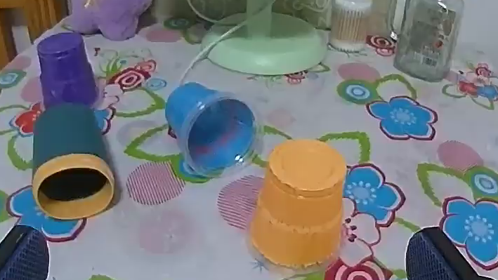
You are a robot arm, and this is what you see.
Query: If a cover slid in from the right edge of the image, would the purple cup @ (x=67, y=69) be hidden after or before the orange cup @ (x=301, y=201)?
(A) after
(B) before
Result: (A) after
Query: Rejecting the object shown higher in the frame, which of the blue cup @ (x=211, y=130) or the purple cup @ (x=67, y=69) would be chosen?
(A) the blue cup
(B) the purple cup
Result: (A) the blue cup
Query: Imagine walking toward the camera from a point far beyond both objects along its line of sight. Which would you reach first, the blue cup @ (x=211, y=130) or the orange cup @ (x=301, y=201)?
(A) the blue cup
(B) the orange cup
Result: (A) the blue cup
Query: If x increases rightward in the image, is the image x of the orange cup @ (x=301, y=201) minus the image x of the purple cup @ (x=67, y=69) negative or positive?
(A) negative
(B) positive
Result: (B) positive
